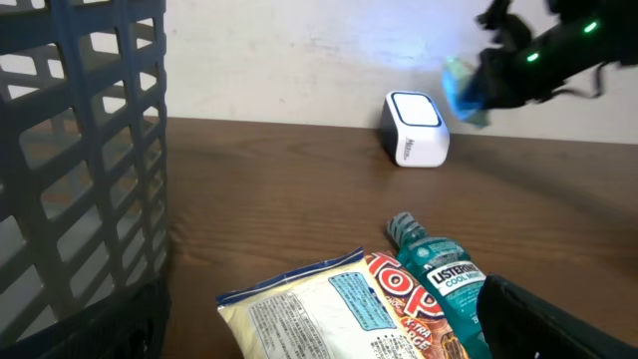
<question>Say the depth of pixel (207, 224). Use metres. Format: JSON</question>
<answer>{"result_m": 0.346}</answer>
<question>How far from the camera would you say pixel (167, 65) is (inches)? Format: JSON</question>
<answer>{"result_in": 20.7}</answer>
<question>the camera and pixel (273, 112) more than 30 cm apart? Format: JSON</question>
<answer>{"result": true}</answer>
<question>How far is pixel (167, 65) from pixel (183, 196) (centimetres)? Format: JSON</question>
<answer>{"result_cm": 26.8}</answer>
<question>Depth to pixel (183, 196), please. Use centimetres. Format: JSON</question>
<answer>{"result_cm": 38.1}</answer>
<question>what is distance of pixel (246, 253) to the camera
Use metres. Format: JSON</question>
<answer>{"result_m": 0.319}</answer>
